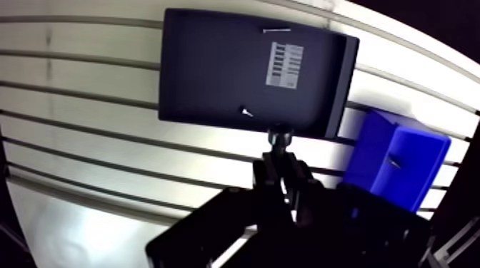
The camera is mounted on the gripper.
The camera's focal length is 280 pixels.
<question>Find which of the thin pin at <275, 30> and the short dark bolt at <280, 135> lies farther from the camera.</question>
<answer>The thin pin sits farther back.</answer>
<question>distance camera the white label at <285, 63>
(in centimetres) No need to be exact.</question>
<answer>30 centimetres, roughly.</answer>
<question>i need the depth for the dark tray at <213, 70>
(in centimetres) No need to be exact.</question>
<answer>Approximately 30 centimetres.</answer>
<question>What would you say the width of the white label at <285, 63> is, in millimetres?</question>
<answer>Around 37 millimetres across.</answer>
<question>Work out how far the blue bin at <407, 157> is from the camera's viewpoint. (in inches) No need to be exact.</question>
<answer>13 inches, roughly.</answer>
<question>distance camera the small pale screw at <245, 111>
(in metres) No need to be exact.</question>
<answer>It's 0.32 metres away.</answer>
